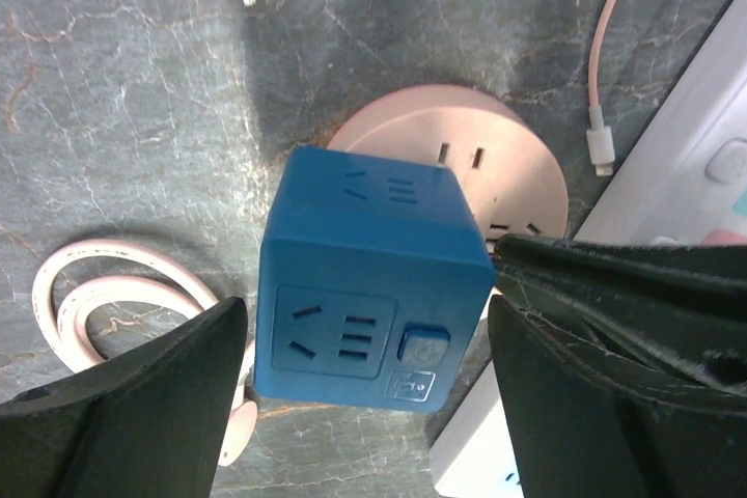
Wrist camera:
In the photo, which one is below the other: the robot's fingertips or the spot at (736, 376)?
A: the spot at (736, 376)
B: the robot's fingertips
A
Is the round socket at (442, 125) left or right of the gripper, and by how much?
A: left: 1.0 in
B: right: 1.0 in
B
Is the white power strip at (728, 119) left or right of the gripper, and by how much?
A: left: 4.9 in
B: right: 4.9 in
B
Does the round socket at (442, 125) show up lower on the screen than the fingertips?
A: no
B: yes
A
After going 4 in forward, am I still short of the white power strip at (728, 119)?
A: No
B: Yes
A
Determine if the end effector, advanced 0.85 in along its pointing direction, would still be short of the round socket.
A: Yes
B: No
A
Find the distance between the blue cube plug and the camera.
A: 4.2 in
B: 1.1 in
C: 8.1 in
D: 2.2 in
A
